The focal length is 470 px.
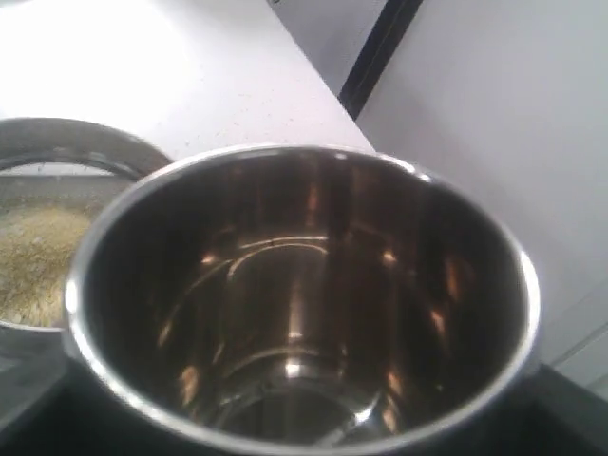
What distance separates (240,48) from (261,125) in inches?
9.98

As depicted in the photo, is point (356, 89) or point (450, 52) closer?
point (450, 52)

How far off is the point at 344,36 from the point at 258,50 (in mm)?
512

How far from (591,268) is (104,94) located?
90.3 centimetres

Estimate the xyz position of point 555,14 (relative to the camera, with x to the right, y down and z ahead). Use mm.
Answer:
(507, -389, 948)

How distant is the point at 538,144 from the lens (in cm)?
98.9

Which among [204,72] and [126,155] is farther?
[204,72]

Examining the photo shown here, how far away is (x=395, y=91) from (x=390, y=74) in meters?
0.06

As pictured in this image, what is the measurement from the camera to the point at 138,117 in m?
0.59

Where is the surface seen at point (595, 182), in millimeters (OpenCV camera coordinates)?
(557, -49, 901)

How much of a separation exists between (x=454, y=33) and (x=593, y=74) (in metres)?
0.36

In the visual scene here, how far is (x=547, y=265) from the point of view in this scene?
0.98 m

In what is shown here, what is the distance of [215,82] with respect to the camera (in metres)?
0.74

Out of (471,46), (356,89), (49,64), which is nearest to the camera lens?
(49,64)

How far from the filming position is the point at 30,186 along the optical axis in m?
0.43

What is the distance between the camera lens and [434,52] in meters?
1.21

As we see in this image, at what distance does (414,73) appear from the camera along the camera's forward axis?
126.7cm

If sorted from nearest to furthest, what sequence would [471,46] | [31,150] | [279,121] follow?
[31,150]
[279,121]
[471,46]

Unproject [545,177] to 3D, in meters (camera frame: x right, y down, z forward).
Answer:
(0.503, -0.065, 0.977)

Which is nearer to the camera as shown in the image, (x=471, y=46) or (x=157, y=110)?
(x=157, y=110)

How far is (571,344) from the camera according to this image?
3.100ft

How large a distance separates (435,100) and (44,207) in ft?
3.32

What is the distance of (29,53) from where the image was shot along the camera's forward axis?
61.0cm
